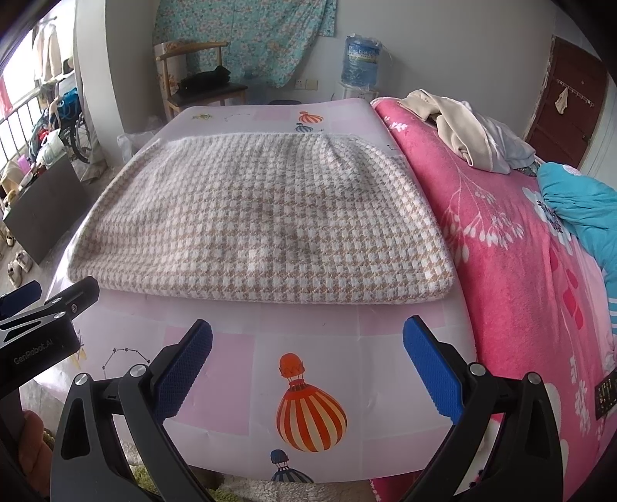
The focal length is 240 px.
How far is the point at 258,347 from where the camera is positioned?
0.206m

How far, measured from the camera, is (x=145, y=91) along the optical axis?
1.090 metres

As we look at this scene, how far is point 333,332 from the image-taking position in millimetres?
218

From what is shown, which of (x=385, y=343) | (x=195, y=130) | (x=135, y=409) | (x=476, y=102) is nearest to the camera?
(x=135, y=409)

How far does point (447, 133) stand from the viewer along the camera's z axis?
434 millimetres

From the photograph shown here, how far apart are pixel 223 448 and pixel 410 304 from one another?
0.765 feet

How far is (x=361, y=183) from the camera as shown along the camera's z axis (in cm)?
27.5

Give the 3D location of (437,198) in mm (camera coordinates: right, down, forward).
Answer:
(212, -92, 334)

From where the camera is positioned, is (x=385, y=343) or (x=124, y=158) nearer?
(x=385, y=343)

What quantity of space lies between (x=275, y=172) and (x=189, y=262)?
0.460 feet

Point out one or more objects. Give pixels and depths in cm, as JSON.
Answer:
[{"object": "pink blanket", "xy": [501, 247], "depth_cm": 24.6}]

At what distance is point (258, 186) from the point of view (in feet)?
0.812

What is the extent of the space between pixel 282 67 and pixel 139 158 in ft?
5.131

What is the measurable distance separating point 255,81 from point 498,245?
1818 millimetres

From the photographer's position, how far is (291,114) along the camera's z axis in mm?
546

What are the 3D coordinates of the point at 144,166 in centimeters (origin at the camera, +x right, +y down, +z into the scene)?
(-26.7, -14.7, 30.7)

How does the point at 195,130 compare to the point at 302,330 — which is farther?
the point at 195,130

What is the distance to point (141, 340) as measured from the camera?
0.636 ft
